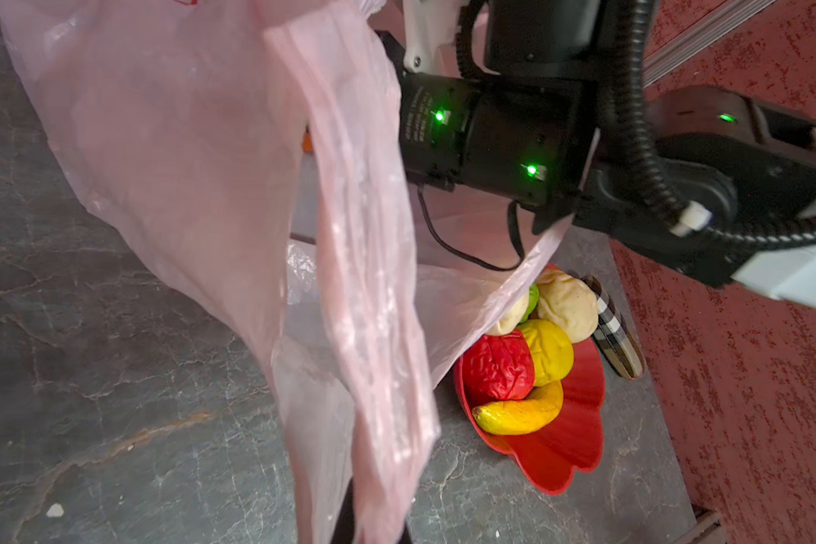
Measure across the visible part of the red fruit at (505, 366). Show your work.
Actual span ≈ 6.4 cm
Opposite edges: (462, 374), (533, 362)
Apparent span = √((533 − 462)² + (374 − 362)²) = 72 px
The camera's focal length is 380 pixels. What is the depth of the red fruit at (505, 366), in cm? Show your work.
Depth = focal length × actual span / apparent span = 380 × 6.4 / 72 = 33.8 cm
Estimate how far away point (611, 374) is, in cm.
56.1
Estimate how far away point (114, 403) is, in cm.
21.6
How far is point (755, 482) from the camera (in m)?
0.584
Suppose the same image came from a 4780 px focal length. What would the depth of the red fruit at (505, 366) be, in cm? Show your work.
Depth = focal length × actual span / apparent span = 4780 × 6.4 / 72 = 424.9 cm
